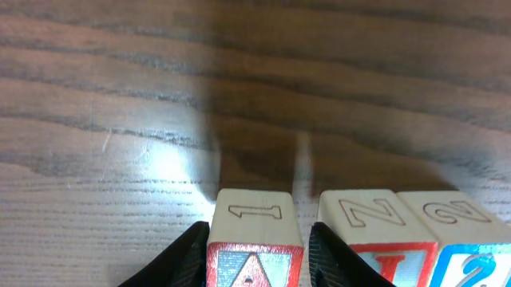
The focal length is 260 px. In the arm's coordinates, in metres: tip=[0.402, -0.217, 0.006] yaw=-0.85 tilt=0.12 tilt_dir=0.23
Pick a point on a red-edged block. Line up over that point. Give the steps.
Red-edged block: pixel (268, 264)
Where the gripper would land: (255, 235)
Error right in the picture ≈ 0.003 m
Error up in the picture ≈ 0.002 m
Picture right, in the arm's axes = (cos(yaw), sin(yaw)) = (cos(-0.85), sin(-0.85)) = (0.660, -0.751)
Picture up, in the arm's axes = (-sin(yaw), cos(yaw)) = (0.751, 0.660)
Move = error right × picture right + error up × picture up = 0.003 × (0.660, -0.751) + 0.002 × (0.751, 0.660) = (0.003, -0.001) m
Target = tip + move = (0.402, -0.217) + (0.003, -0.001) = (0.405, -0.218) m
Distance to move = √(0.003² + (-0.001)²) = 0.003 m
Lined up before the move (within 0.02 m)? 0.003 < 0.02, so yes
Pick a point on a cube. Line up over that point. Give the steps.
Cube: pixel (254, 240)
Where the gripper would land: (255, 235)
Error right in the picture ≈ -0.001 m
Error up in the picture ≈ 0.010 m
Picture right, in the arm's axes = (cos(yaw), sin(yaw)) = (cos(-0.85), sin(-0.85)) = (0.660, -0.751)
Picture up, in the arm's axes = (-sin(yaw), cos(yaw)) = (0.751, 0.660)
Move = error right × picture right + error up × picture up = -0.001 × (0.660, -0.751) + 0.010 × (0.751, 0.660) = (0.007, 0.007) m
Target = tip + move = (0.402, -0.217) + (0.007, 0.007) = (0.409, -0.210) m
Distance to move = √(0.007² + 0.007²) = 0.010 m
Lined up before the move (within 0.02 m)? 0.010 < 0.02, so yes
